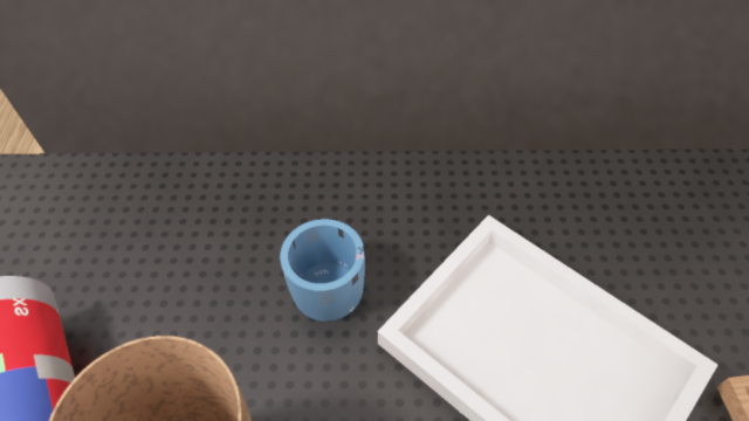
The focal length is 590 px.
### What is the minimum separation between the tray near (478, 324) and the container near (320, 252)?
1.0 inches

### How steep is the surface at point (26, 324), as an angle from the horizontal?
46°

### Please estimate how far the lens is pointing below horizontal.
54°

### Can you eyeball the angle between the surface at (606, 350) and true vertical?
90°

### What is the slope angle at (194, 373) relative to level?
86°

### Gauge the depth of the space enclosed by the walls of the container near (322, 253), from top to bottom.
1.5 inches

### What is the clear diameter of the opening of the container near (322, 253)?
1.5 inches

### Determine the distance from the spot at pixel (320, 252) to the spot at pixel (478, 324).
4.1 inches

